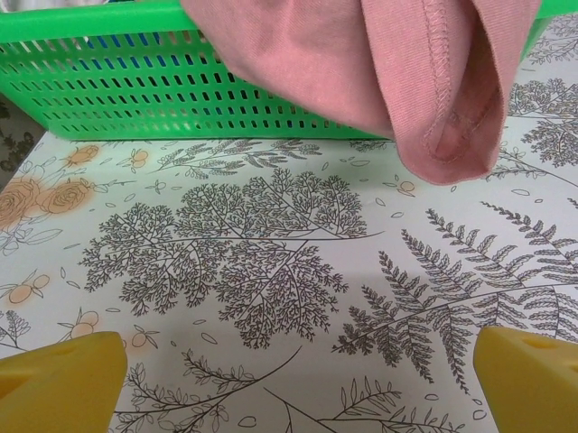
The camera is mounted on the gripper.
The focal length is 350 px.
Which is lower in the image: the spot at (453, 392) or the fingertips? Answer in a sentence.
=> In the image, the spot at (453, 392) appears lower than the fingertips.
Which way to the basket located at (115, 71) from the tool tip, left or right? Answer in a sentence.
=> The side of the gripper that the basket located at (115, 71) is on is the left.
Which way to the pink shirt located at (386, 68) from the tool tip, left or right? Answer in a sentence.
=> The side of the gripper that the pink shirt located at (386, 68) is on is the right.
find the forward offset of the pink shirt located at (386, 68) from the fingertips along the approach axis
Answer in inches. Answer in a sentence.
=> Looking down the gripper's axis, the fingertips are behind the pink shirt located at (386, 68) by 2.2 in.
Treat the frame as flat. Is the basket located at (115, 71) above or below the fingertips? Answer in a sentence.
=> The basket located at (115, 71) appears above the fingertips in the frame.
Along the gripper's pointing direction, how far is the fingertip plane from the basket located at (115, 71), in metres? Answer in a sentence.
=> Looking down the gripper's axis, the fingertips are behind the basket located at (115, 71) by 0.121 m.
